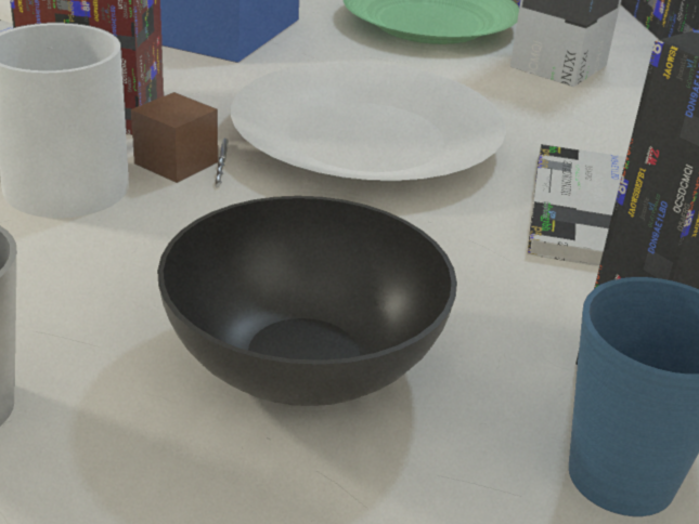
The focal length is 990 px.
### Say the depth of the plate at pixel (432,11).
1021 mm.

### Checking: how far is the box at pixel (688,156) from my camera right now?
452 mm.

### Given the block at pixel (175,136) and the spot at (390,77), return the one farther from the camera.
The spot at (390,77).

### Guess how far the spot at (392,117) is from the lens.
799 mm.

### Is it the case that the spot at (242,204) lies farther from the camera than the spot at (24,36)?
No.

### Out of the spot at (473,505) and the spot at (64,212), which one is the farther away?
The spot at (64,212).

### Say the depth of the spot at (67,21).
708 mm.

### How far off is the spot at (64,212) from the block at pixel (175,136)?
90 mm.

